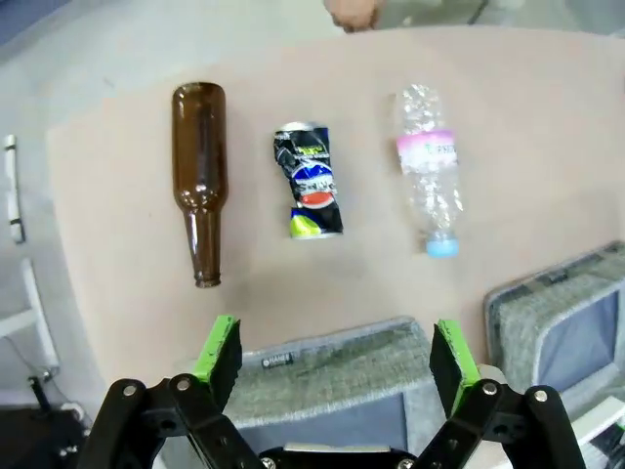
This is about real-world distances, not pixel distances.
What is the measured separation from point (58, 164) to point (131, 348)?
0.789 feet

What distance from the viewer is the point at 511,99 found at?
361 mm

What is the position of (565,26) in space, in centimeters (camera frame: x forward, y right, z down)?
(116.6, 123.0, -103.2)

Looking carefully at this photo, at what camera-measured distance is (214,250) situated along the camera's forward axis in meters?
0.332

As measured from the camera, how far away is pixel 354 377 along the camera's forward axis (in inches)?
11.52

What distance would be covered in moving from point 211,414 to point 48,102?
154.6cm

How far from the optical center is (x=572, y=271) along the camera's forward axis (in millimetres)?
355

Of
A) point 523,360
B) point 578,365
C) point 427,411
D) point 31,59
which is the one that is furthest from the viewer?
point 31,59

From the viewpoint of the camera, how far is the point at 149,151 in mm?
351

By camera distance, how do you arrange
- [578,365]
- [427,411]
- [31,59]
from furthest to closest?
[31,59] → [578,365] → [427,411]

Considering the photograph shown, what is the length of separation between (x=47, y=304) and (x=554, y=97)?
5.273 ft

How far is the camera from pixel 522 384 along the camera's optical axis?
297 mm

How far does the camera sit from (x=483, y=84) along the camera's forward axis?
0.358 meters

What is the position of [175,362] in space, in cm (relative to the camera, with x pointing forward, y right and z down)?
(37.0, -15.7, 14.1)

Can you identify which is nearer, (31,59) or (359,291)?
(359,291)

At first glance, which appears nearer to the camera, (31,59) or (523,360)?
(523,360)

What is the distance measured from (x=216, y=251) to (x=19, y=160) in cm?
137.9

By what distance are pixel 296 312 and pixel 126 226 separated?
21.1 cm

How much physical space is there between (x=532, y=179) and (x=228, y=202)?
0.357m

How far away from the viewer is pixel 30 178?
1080mm

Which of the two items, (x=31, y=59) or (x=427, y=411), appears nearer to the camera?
(x=427, y=411)

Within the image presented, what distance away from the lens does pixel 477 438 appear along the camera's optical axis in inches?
2.91

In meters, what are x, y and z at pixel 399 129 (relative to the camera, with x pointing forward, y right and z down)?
(0.338, 0.088, -0.111)
